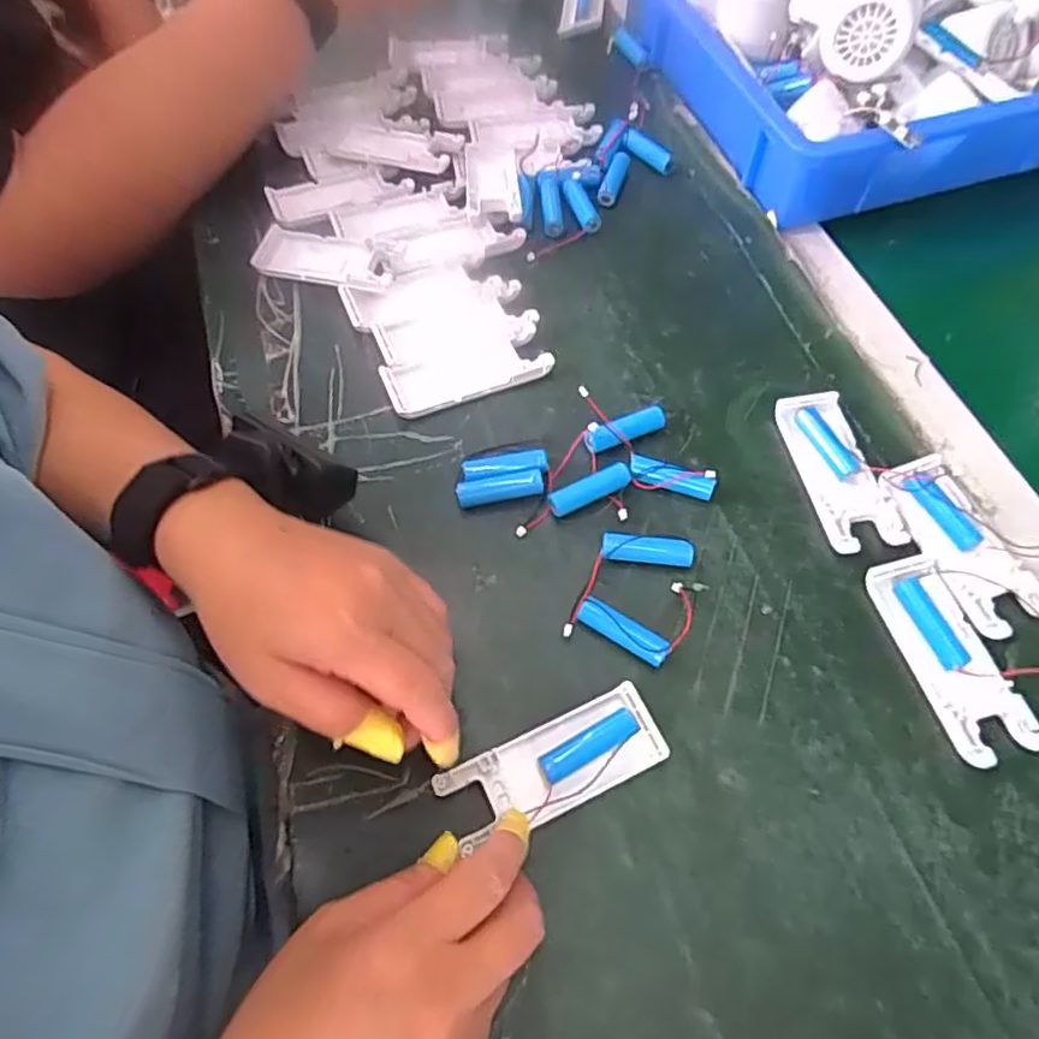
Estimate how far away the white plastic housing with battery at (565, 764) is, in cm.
32.5
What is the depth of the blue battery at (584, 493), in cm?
39.5
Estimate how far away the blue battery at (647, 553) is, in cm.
37.8
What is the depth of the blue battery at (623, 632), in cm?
35.4
